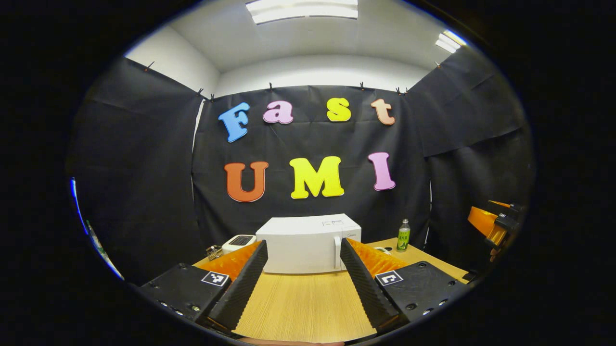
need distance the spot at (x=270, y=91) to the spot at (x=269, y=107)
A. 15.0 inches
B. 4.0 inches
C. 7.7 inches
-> C
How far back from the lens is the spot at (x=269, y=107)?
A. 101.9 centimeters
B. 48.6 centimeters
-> A
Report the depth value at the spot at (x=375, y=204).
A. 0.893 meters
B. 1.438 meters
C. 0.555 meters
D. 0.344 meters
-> A
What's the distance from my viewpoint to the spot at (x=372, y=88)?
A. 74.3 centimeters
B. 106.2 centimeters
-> B
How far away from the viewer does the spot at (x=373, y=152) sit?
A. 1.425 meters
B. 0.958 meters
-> B
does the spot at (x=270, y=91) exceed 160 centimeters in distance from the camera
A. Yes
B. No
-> B
